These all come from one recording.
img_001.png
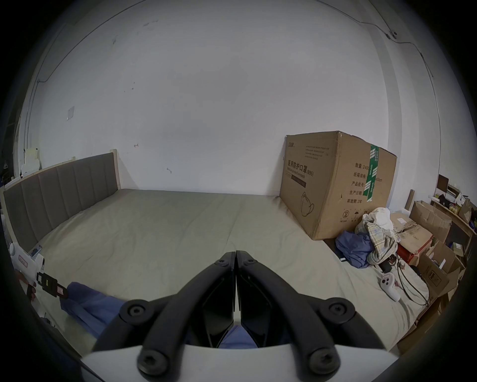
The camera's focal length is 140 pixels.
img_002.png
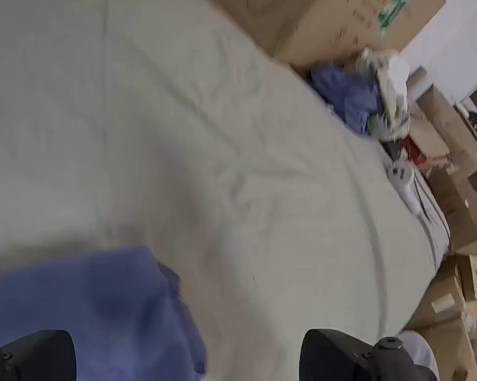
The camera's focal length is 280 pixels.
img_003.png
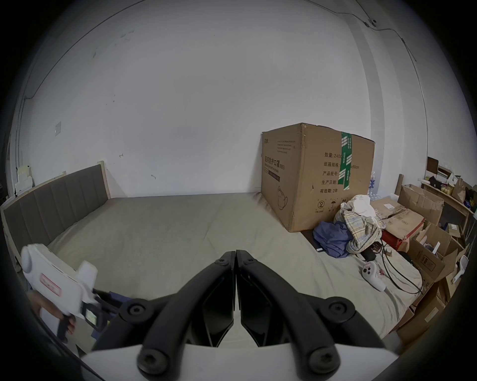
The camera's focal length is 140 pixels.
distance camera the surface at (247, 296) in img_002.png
257 mm.
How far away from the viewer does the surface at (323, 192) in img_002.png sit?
417 mm.
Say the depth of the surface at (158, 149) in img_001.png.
1011 mm.
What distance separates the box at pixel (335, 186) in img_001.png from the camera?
500 mm.
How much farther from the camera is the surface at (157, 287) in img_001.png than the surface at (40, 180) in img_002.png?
104 mm.
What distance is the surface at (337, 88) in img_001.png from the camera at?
848 mm.
